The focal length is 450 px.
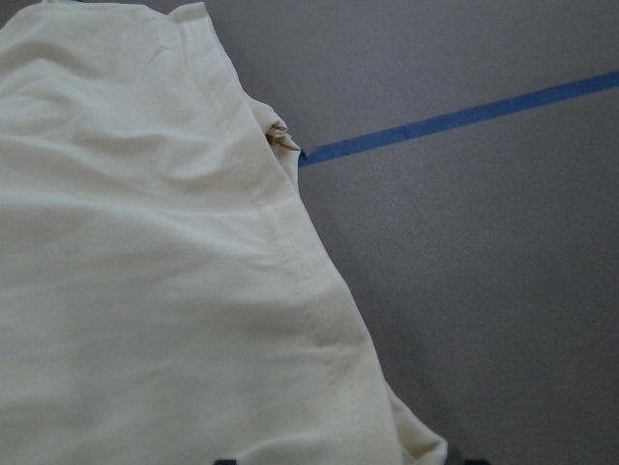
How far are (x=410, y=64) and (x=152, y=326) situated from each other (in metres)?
0.20

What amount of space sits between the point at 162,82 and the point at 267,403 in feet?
0.62

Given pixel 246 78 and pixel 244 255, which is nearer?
pixel 244 255

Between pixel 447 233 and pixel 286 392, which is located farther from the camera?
pixel 447 233

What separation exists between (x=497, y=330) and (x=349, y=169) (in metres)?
0.10

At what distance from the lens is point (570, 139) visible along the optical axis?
8.54 inches

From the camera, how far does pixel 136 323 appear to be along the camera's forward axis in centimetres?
19.0

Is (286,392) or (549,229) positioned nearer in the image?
(286,392)

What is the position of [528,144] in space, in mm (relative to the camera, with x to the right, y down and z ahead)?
(106, -42, 218)

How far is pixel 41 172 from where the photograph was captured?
8.83 inches

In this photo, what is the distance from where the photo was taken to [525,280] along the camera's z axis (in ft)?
0.60

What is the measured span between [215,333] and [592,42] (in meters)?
0.26

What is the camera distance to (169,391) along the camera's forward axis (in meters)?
0.17

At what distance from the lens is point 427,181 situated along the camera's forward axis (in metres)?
0.21

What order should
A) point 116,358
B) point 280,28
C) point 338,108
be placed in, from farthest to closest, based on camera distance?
point 280,28 → point 338,108 → point 116,358

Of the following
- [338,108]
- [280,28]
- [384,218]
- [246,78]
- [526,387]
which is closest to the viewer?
[526,387]

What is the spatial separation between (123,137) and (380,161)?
0.446ft

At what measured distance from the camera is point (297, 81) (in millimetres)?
262

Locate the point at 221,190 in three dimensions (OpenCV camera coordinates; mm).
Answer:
(-44, -20, 219)

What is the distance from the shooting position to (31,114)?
241mm

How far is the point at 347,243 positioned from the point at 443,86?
111mm

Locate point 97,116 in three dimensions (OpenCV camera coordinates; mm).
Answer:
(-117, -63, 245)

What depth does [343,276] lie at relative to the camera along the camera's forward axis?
0.635 feet
